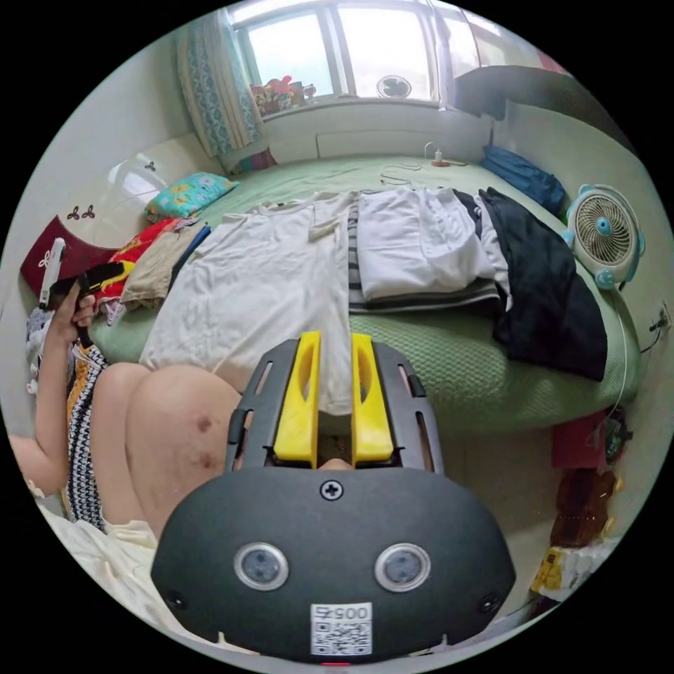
Weighing the spot at pixel [402, 245] against the spot at pixel [260, 425] for camera distance, the nearer is the spot at pixel [260, 425].
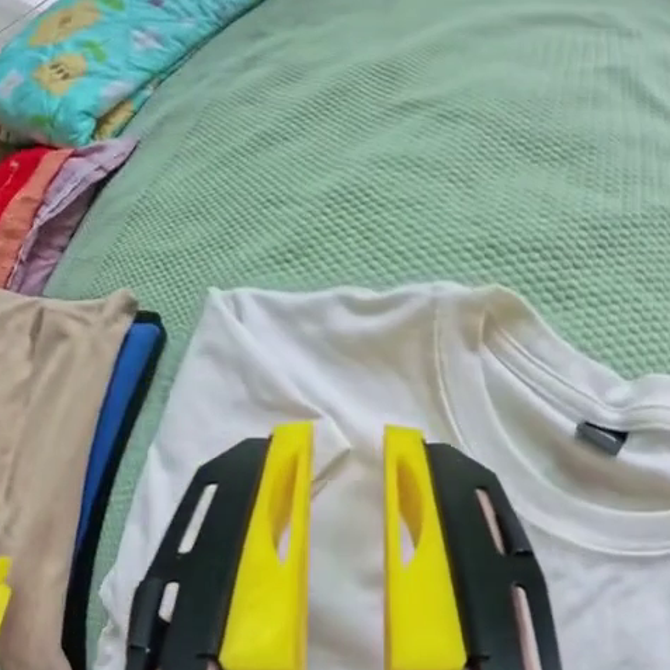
Weighing the spot at pixel [642, 610] against the spot at pixel [23, 413] for camera distance, the nearer is the spot at pixel [642, 610].
